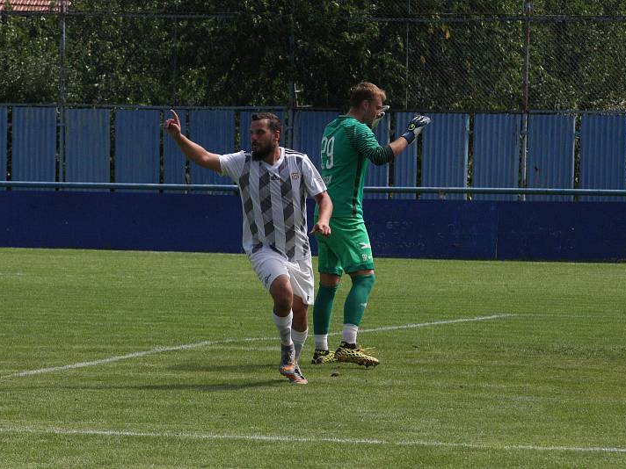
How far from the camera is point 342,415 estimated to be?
541 inches

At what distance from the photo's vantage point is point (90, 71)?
56522 millimetres

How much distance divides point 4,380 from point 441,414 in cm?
344

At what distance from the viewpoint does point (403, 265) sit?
41.5m

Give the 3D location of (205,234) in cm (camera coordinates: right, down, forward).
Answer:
(-186, -1, 4687)

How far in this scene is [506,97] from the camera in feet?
171

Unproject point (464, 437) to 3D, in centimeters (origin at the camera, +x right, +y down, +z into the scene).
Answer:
(70, 94, 1247)

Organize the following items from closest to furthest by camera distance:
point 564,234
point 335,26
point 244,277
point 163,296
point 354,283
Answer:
point 354,283, point 163,296, point 244,277, point 564,234, point 335,26

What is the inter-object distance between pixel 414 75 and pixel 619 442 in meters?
40.7

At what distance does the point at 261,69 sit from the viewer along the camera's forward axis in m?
54.0

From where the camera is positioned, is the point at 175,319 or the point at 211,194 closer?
the point at 175,319

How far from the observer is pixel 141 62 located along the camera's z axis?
185 ft

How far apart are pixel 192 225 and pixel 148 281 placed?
13.1 m

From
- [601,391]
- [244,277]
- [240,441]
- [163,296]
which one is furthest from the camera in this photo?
[244,277]

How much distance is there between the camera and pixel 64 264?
130ft

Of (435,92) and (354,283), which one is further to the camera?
(435,92)

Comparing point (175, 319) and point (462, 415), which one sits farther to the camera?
point (175, 319)

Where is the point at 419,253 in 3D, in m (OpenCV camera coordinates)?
(1.79, 0.32, 45.44)

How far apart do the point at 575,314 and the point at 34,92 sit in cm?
3488

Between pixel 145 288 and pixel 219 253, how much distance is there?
1451 cm

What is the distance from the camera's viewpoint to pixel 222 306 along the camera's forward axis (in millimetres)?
27201

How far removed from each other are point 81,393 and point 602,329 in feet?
29.8

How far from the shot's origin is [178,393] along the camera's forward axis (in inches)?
607
